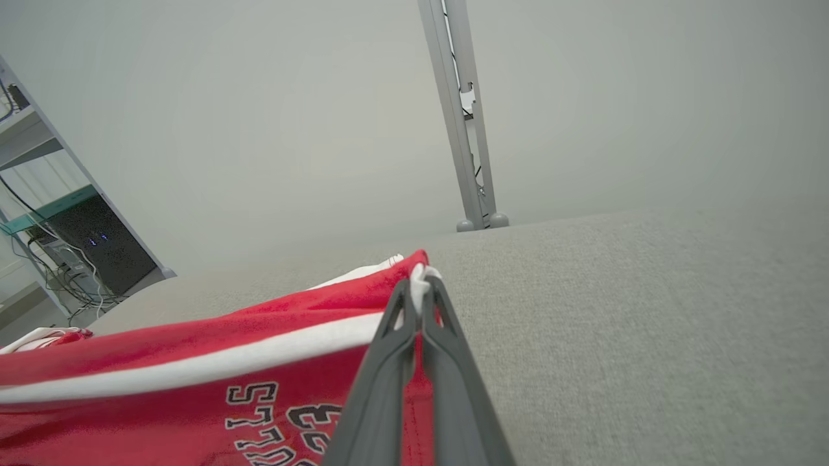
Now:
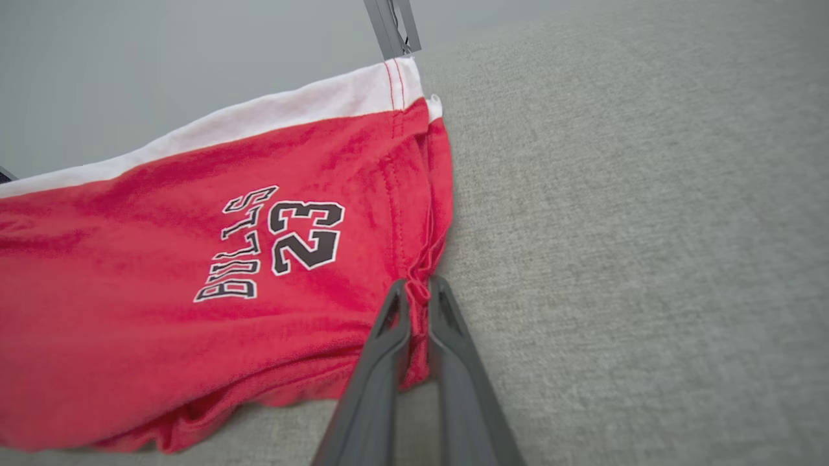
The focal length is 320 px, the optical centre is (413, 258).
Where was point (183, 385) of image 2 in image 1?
out of view
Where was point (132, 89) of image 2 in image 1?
[263, 200]
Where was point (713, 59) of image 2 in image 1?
[738, 329]
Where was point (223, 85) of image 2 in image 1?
[333, 207]
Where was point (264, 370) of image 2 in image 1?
out of view
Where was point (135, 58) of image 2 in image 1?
[273, 180]
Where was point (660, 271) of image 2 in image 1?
out of view
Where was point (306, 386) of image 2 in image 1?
out of view
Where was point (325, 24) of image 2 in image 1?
[422, 176]
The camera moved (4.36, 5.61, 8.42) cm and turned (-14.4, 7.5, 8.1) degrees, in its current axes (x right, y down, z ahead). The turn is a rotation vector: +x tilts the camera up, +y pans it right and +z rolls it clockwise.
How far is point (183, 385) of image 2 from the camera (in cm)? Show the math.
In image 1: out of view, so can't triangulate
Depth by eye ≈ 9.1 cm
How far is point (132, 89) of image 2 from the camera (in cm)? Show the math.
In image 1: (263, 200)
Lens distortion: too large to triangulate
Depth by eye ≈ 59.0 cm
